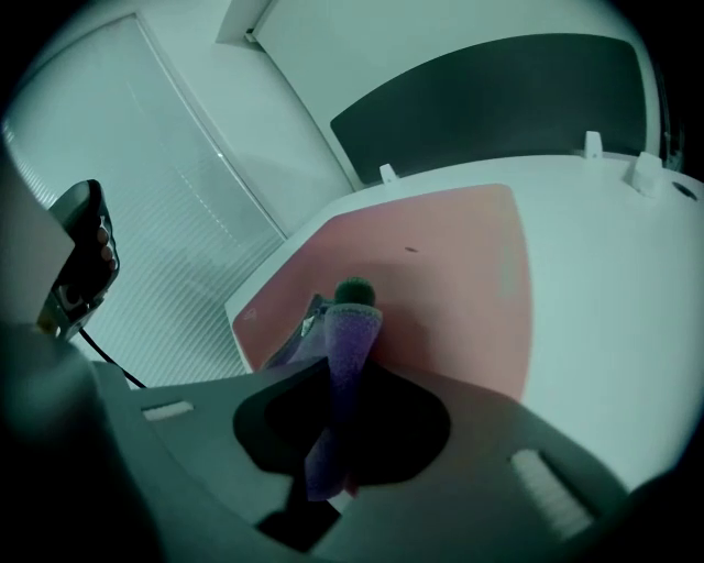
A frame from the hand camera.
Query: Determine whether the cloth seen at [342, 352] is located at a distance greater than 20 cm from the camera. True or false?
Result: false
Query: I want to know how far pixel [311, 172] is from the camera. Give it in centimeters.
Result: around 67.7 cm
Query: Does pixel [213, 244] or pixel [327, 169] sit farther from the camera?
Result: pixel [327, 169]
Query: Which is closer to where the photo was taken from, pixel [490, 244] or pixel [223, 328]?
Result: pixel [490, 244]
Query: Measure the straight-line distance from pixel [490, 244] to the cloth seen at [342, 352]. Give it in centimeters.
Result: around 18.6 cm
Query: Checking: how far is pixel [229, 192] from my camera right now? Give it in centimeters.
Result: around 49.6 cm
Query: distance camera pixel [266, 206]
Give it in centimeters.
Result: around 57.3 cm
